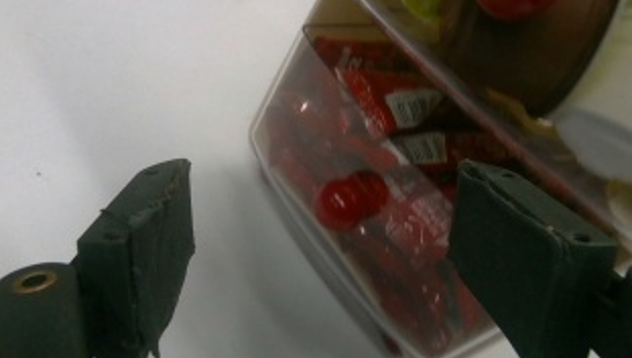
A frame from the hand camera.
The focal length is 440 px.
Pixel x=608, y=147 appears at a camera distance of 11.0 cm.
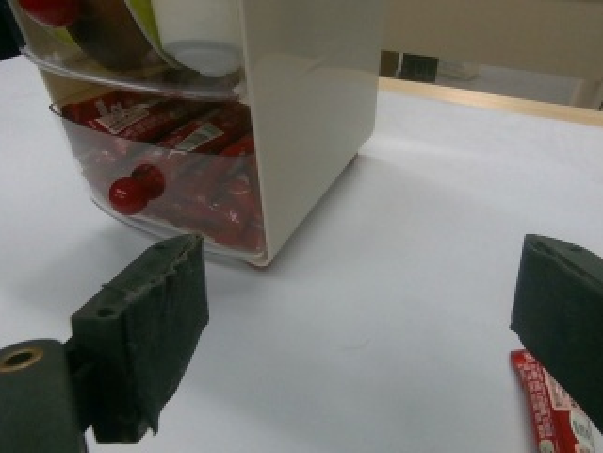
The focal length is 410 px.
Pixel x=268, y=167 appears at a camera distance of 17.8 cm.
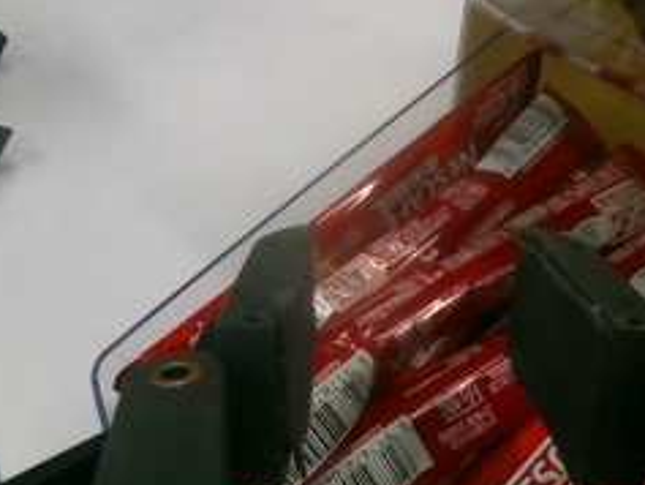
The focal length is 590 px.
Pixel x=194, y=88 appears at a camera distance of 30.8 cm.
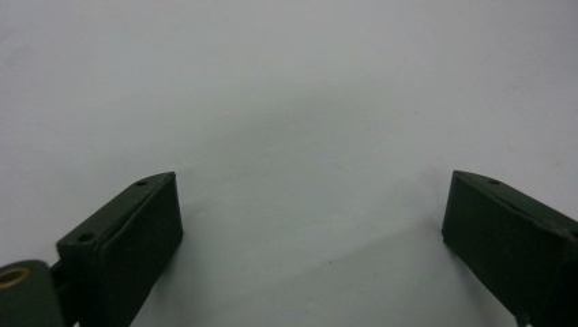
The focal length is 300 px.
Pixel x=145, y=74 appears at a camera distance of 13.4 cm.
